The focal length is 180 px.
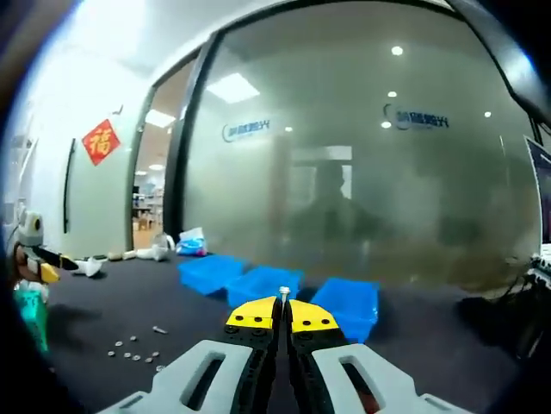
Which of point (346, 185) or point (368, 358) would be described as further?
point (346, 185)

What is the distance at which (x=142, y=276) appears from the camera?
15.20 inches

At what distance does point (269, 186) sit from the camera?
0.627 meters

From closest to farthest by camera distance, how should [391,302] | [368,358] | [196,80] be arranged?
[368,358] < [391,302] < [196,80]

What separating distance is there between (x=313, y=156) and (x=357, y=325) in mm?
483

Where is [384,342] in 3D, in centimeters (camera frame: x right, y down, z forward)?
(16.7, 21.8, 21.4)

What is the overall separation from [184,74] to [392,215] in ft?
5.845

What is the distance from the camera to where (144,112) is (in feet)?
3.987

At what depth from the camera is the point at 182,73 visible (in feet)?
3.522

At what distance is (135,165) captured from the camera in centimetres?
125.5

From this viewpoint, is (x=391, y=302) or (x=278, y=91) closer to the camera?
(x=391, y=302)

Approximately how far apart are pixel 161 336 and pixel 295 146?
2.043 feet

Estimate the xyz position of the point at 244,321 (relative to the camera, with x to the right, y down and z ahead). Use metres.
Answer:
(-0.019, 0.052, 0.074)

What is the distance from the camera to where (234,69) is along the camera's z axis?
2.353ft

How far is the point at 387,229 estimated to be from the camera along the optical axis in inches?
18.31

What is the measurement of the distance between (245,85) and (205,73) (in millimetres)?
455

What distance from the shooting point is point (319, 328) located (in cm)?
7.1
